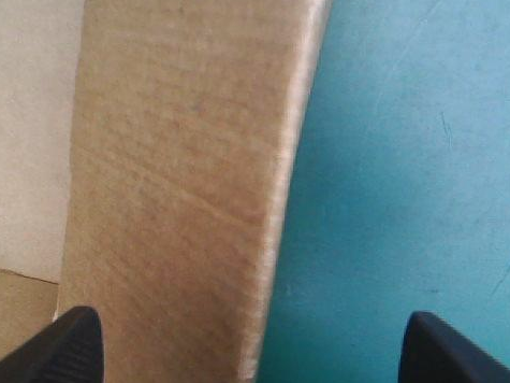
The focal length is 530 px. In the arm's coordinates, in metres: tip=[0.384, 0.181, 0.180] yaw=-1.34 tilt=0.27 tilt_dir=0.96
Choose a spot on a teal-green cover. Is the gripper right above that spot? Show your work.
Teal-green cover: pixel (441, 189)
Spot straight below the gripper: (251, 347)
Gap right in the image ≈ 0.057 m
Gap up in the image ≈ 0.027 m
Image right, in the arm's axes = (cos(yaw), sin(yaw)) = (cos(-1.34), sin(-1.34)) = (0.229, -0.973)
Image up, in the arm's axes = (-sin(yaw), cos(yaw)) = (0.973, 0.229)
Move = gap right × image right + gap up × image up = 0.057 × (0.229, -0.973) + 0.027 × (0.973, 0.229) = (0.039, -0.049) m
Target = tip + move = (0.384, 0.181) + (0.039, -0.049) = (0.423, 0.132) m
Length of the move = √(0.039² + (-0.049)²) = 0.063 m
Lined up (within 0.02 m)? 0.063 ≥ 0.02, so no
